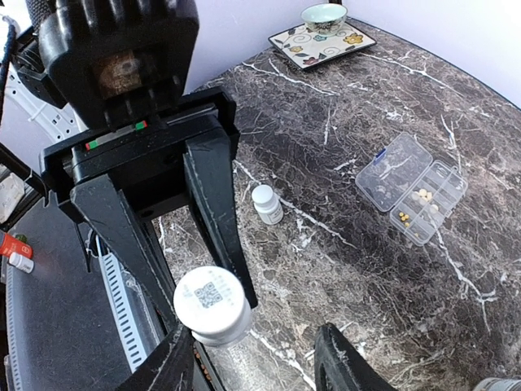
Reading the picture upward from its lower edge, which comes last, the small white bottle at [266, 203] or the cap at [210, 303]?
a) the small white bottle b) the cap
a
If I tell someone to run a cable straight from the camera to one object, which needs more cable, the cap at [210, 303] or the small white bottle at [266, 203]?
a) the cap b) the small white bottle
b
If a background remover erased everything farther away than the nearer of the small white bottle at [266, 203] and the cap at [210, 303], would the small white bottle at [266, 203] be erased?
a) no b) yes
b
